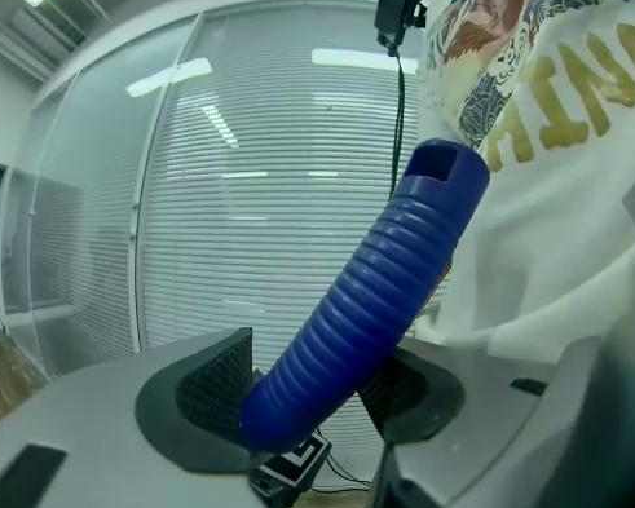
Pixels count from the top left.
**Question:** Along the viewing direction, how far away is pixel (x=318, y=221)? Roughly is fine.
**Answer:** 58cm from the camera.

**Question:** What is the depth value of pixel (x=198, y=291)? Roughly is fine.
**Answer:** 57cm.

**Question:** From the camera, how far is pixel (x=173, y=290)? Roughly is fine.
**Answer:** 56cm, roughly.

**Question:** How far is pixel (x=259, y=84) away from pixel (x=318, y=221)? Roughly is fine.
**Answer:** Around 59cm.

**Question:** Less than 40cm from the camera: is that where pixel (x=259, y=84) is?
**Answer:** No.

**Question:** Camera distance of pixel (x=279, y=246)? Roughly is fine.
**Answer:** 57cm from the camera.

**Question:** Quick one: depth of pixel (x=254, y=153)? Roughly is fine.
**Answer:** About 56cm from the camera.

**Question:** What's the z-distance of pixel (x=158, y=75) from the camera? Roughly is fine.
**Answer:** The camera is 52cm from pixel (x=158, y=75).

